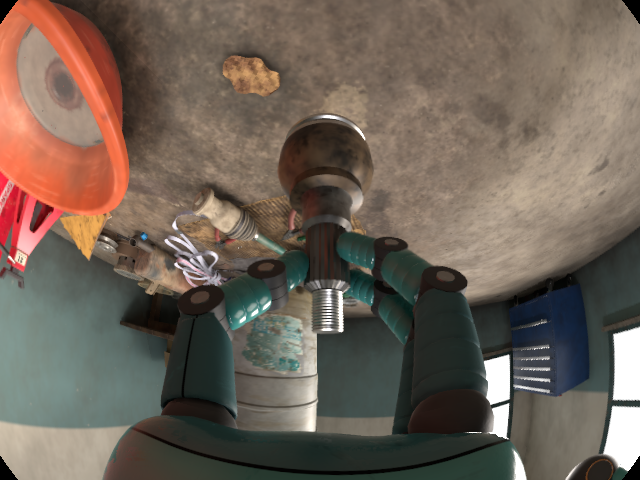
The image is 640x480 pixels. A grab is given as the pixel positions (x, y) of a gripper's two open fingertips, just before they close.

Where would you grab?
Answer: [[246, 98], [252, 44]]

